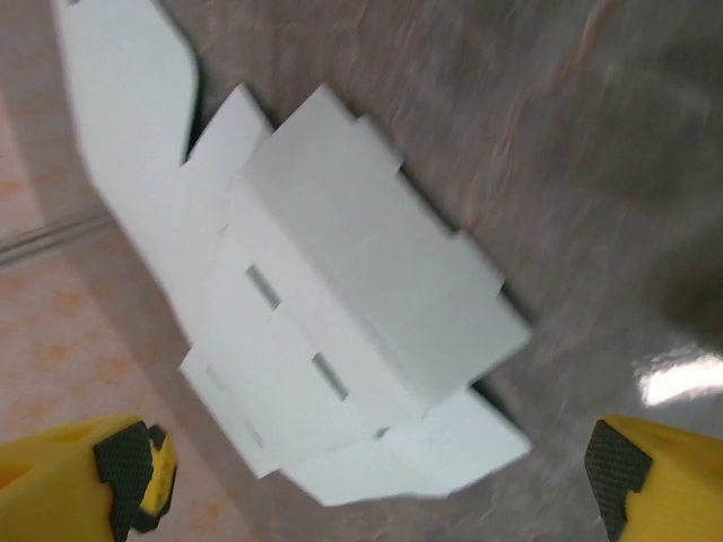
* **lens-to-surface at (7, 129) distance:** 0.558 m
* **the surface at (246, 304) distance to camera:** 0.201 m
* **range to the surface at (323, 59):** 0.135 m
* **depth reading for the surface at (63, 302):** 0.751 m
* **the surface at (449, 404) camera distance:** 0.156 m
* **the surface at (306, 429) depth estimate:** 0.226 m
